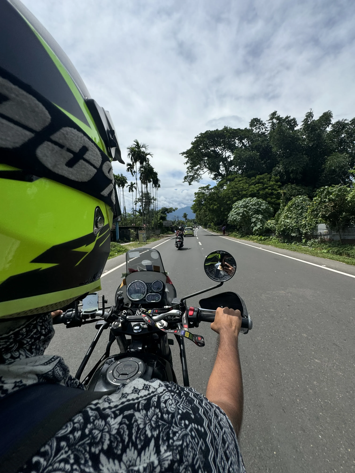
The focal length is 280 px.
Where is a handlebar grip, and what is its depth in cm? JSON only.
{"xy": [211, 319], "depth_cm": 80.5}
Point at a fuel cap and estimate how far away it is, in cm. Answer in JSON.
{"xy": [125, 370], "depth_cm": 69.1}
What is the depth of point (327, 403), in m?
1.06
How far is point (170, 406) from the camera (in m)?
0.41
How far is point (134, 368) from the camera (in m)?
0.70
